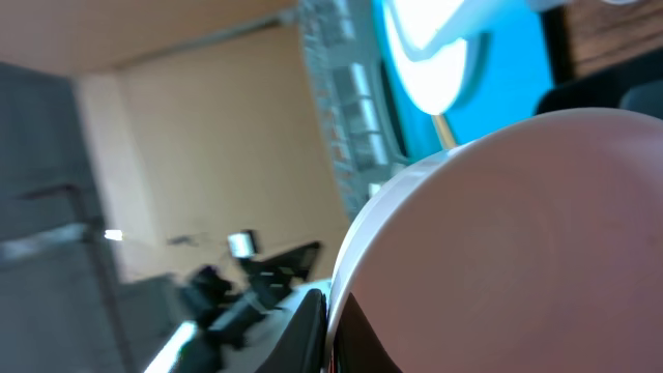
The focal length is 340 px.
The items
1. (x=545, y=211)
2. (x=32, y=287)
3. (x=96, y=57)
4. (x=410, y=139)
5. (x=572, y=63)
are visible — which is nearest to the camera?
(x=545, y=211)

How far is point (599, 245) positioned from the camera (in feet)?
0.38

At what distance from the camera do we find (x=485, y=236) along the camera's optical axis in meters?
0.12

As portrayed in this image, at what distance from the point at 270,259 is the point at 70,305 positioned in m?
3.04

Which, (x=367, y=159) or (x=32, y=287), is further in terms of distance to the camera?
(x=32, y=287)

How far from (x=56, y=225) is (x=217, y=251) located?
2.16 meters

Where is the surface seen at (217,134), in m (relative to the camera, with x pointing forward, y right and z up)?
(1.153, -0.383, 0.175)

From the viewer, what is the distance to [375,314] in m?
0.12

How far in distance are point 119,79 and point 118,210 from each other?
0.46 m

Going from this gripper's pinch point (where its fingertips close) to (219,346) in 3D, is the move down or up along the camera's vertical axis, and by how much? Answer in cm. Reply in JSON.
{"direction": "down", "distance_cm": 20.7}

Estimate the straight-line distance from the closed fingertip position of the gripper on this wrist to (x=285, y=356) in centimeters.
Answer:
3.7

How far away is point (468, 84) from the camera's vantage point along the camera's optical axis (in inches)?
11.76

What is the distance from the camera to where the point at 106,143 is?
1.15 m

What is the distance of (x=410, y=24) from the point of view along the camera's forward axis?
1.229 ft

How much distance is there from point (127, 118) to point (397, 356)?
4.166 feet

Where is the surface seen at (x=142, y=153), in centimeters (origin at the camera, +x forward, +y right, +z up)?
(116.1, -64.6, 10.8)

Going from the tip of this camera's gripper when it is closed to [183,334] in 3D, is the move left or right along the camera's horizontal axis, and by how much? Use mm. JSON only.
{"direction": "left", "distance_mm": 220}

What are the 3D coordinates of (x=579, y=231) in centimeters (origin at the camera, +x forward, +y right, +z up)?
(11.8, 8.9, -1.6)

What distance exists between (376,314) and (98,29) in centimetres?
93.3

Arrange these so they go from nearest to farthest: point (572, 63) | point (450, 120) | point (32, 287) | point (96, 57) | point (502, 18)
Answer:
point (572, 63) → point (502, 18) → point (450, 120) → point (96, 57) → point (32, 287)

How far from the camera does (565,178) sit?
0.11 meters

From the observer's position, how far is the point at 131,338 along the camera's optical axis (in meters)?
2.73

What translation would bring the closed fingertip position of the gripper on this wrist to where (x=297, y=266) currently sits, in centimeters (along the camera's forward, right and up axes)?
(42.9, -4.8, -9.2)

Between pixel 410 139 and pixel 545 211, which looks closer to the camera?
pixel 545 211

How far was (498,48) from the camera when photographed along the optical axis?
0.810 ft

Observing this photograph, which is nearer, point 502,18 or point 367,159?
point 502,18

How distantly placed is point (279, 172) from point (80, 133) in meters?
2.17
